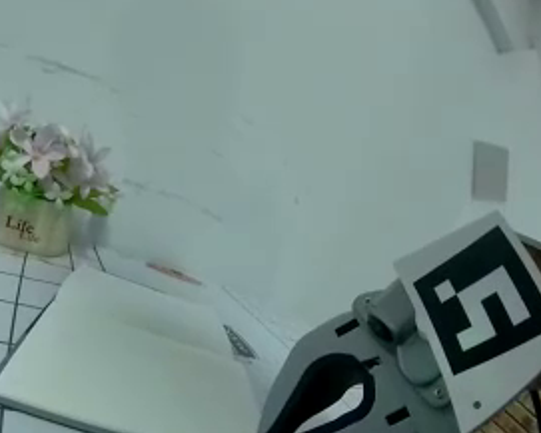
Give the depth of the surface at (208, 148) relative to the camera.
It's roughly 64.3 centimeters from the lens.
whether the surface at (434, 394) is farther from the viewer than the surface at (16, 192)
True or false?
False.
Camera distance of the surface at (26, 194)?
Estimated at 31.6 centimeters.
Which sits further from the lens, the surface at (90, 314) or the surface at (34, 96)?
It would be the surface at (34, 96).
